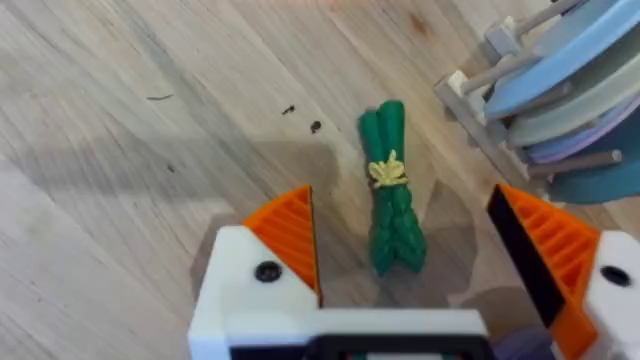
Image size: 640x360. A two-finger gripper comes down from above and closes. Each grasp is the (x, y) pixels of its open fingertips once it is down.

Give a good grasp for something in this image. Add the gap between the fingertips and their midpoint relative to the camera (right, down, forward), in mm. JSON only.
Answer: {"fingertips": [[354, 195], [411, 186]], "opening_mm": 41, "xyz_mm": [42, 4, 226]}

